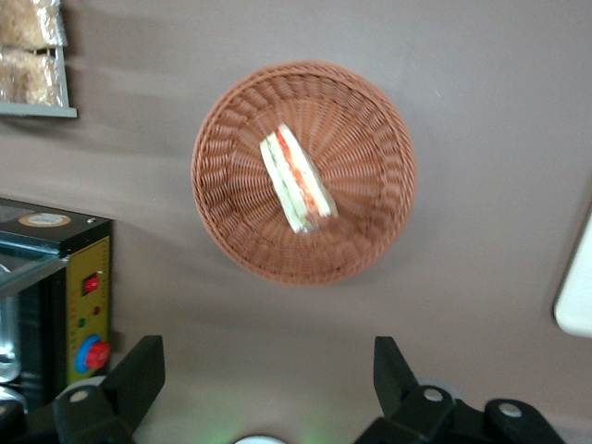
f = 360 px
What's the camera depth reading for point (506,211)? Answer in a sentence.

I'd estimate 20.1 in.

Let me know the depth of point (40,363). Tell me briefly.

Roughly 19.2 in.

49 in: is point (34,117) farther than that from the camera? Answer yes or no.

no

I want to know how far point (510,127) is from the camera. Tell me briefly.

Looks like 18.9 in.

Find the depth of point (189,256). Tell me briefly.

Estimated at 22.6 in.

